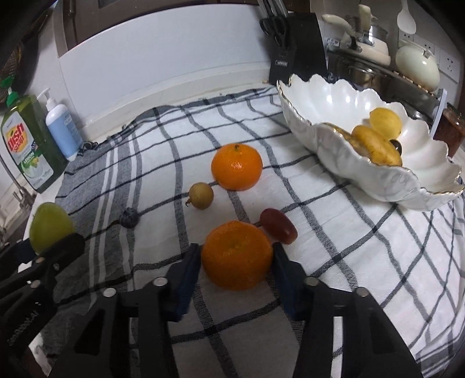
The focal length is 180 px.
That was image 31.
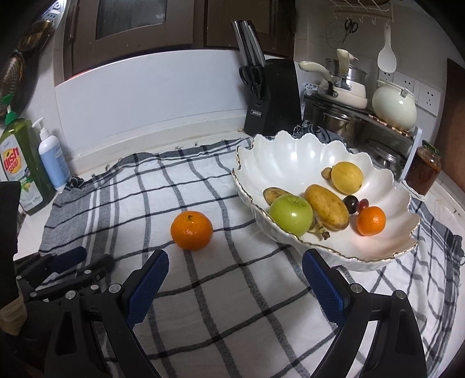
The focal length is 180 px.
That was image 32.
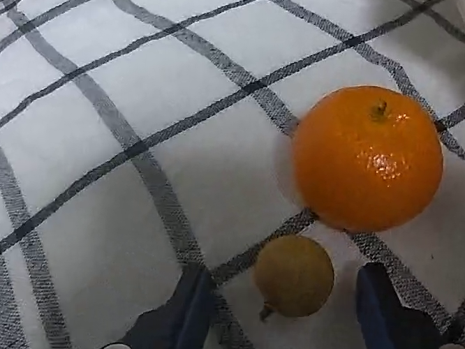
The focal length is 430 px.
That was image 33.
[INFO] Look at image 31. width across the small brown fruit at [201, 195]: 2.4 cm
